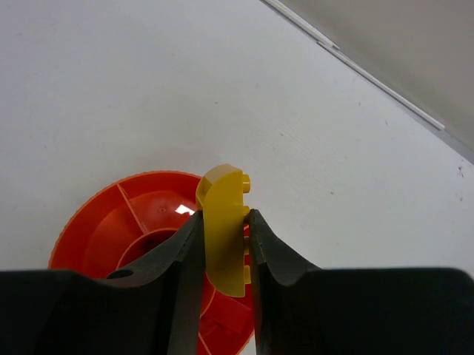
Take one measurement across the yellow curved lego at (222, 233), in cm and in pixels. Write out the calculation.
Actual size ≈ 6.2 cm
Opposite edges: (222, 292), (223, 165)
Size in pixels = sqrt((223 - 222)^2 + (292 - 165)^2) = 127 px
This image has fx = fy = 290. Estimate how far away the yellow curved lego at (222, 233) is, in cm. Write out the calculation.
Distance = focal length * actual size / size in pixels = 290 * 6.2 / 127 = 14.2 cm
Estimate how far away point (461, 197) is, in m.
0.400
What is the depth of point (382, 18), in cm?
35.8
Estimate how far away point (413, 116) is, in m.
0.414
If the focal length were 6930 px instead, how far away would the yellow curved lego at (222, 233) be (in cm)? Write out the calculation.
Distance = focal length * actual size / size in pixels = 6930 * 6.2 / 127 = 338.3 cm
